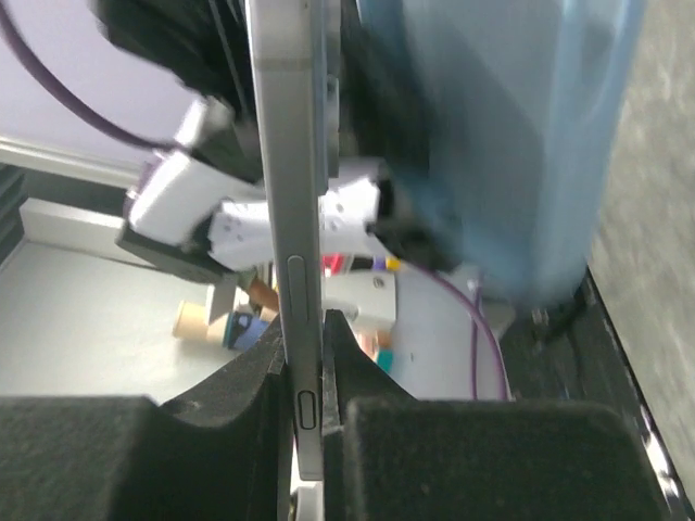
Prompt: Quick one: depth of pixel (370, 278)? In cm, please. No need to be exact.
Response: 88 cm

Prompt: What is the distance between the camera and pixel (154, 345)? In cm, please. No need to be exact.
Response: 300 cm

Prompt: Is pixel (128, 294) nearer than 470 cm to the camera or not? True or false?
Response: true

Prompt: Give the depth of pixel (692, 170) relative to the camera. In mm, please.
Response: 290 mm

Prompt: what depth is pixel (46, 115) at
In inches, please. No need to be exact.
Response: 27 in

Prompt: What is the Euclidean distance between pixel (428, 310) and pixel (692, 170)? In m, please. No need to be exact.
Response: 0.43 m

